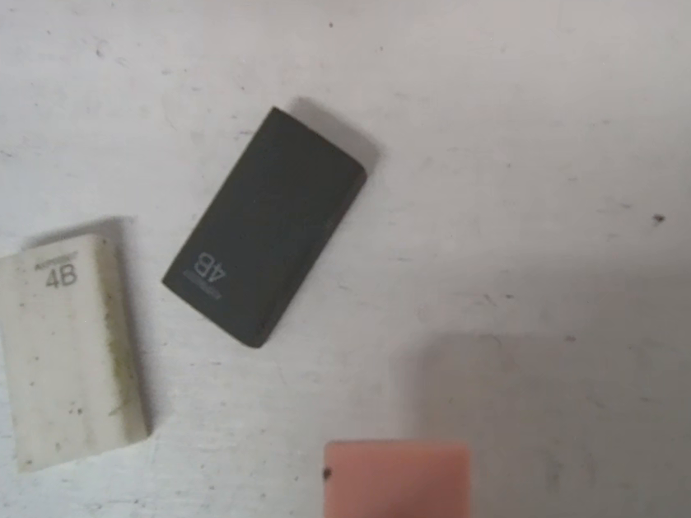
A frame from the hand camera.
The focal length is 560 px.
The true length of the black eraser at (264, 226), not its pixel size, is 4.5 centimetres.
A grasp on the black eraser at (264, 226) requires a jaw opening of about 2.6 centimetres.
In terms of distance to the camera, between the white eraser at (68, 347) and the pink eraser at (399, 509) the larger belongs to the white eraser.
